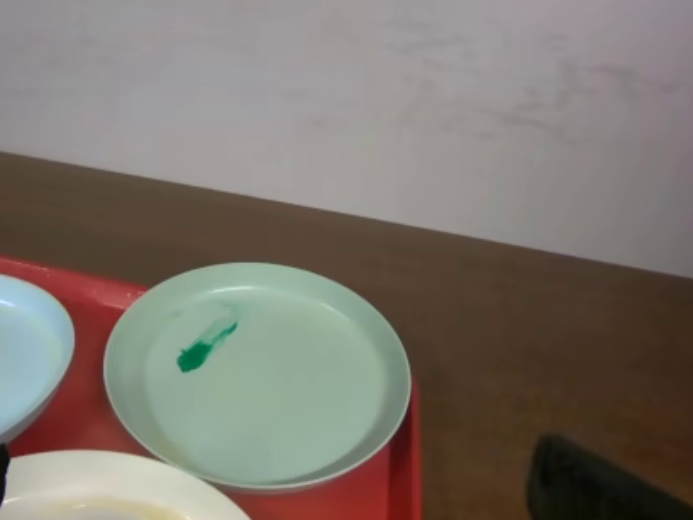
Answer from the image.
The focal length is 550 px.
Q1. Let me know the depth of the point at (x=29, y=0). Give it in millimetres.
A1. 554 millimetres.

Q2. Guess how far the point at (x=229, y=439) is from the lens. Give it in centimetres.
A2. 30.6 centimetres.

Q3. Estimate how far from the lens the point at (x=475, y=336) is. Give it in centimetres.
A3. 46.4 centimetres.

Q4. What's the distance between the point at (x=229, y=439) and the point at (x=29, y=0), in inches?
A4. 21.2 inches.

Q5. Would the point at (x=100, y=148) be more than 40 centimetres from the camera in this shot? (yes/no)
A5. Yes.

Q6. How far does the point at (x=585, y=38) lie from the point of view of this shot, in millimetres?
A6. 542 millimetres.

